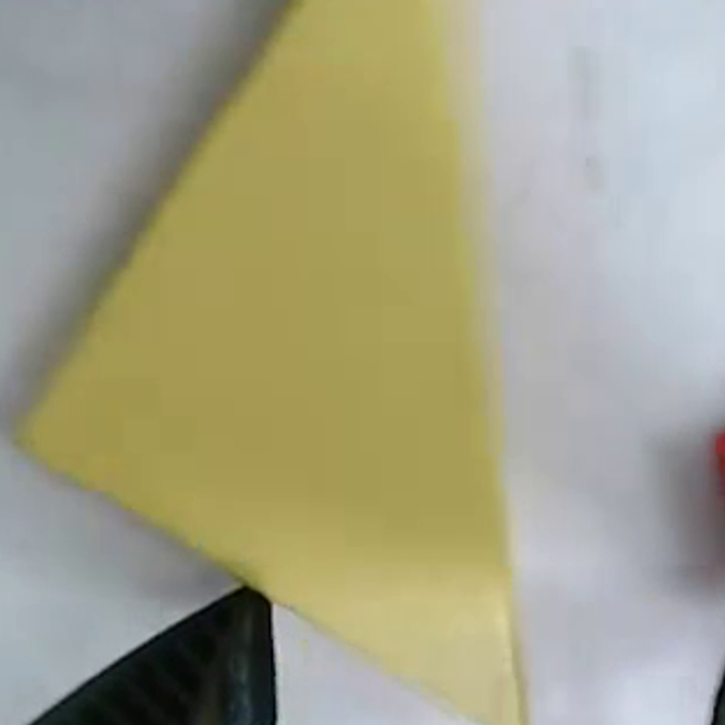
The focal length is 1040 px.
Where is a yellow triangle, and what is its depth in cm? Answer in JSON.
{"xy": [309, 376], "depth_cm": 10.7}
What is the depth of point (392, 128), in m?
0.097
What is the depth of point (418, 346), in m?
0.106
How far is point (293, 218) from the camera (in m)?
0.101
